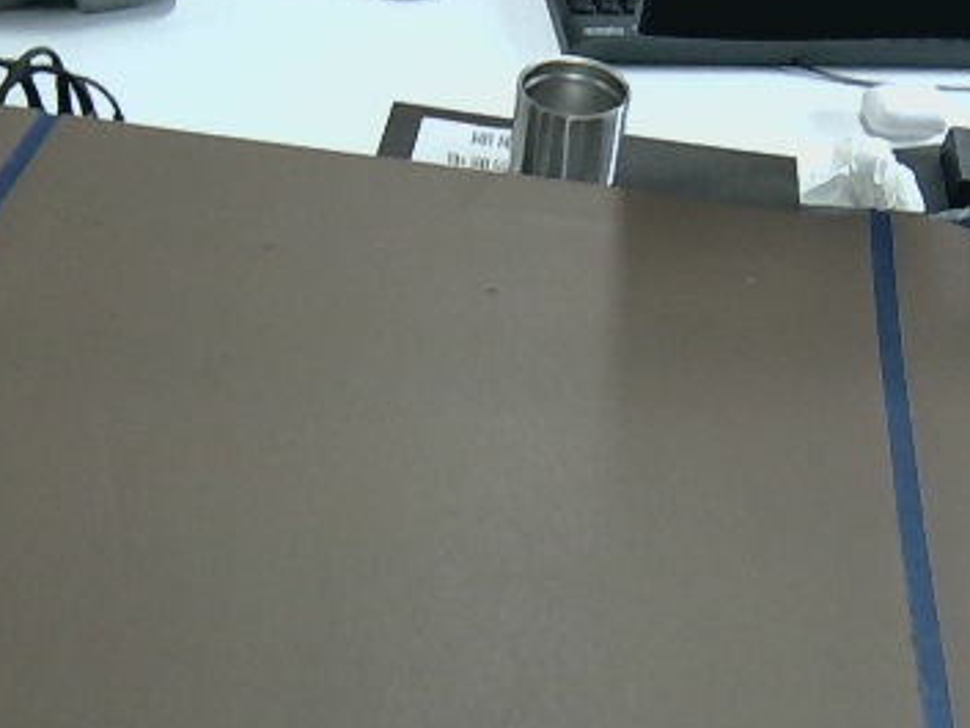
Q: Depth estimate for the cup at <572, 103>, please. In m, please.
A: 0.629 m from the camera.
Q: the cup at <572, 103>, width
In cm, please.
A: roughly 5.5 cm
